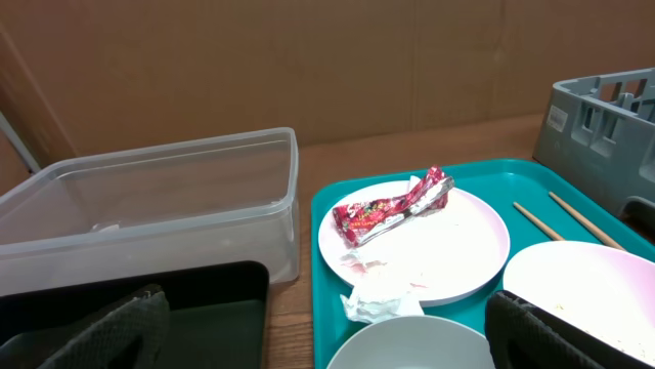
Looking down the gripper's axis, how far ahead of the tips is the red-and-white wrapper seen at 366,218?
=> 22.9 centimetres.
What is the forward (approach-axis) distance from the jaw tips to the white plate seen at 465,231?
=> 22.1 centimetres.
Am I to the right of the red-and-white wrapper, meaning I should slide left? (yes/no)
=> No.
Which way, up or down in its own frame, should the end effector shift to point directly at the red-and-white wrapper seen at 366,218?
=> Down.
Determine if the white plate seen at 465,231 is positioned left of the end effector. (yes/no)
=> No.
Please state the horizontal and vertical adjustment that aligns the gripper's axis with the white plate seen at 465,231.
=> Right: 14.4 centimetres / down: 12.3 centimetres.
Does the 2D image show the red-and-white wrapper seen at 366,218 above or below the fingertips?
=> Above.
